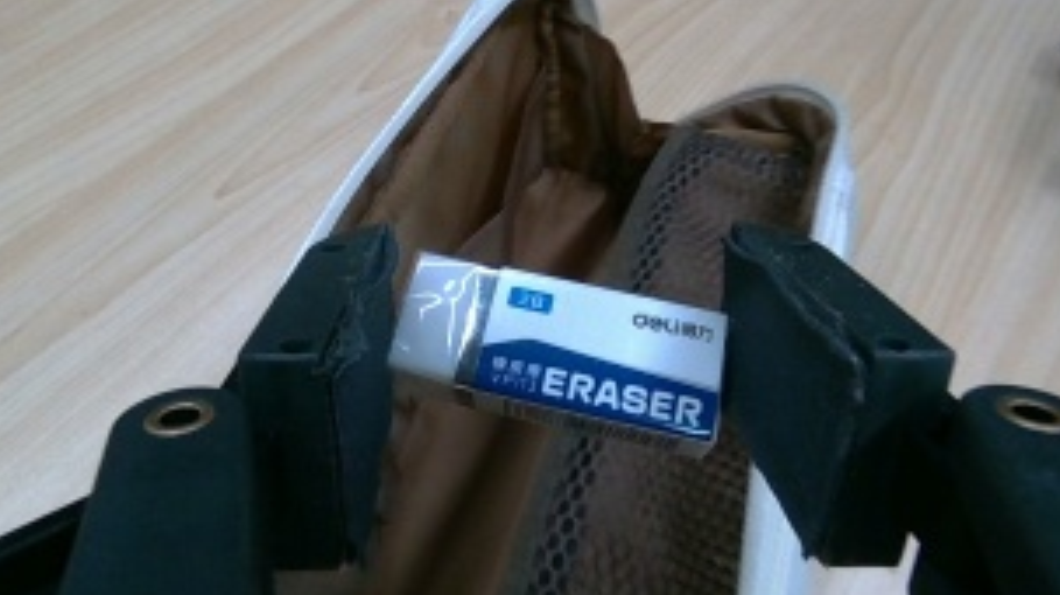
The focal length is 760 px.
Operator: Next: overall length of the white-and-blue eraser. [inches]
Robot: 1.7 inches
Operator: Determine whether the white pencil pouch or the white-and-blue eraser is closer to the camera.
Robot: the white-and-blue eraser
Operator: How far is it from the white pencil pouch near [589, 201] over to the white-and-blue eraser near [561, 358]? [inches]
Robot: 7.7 inches
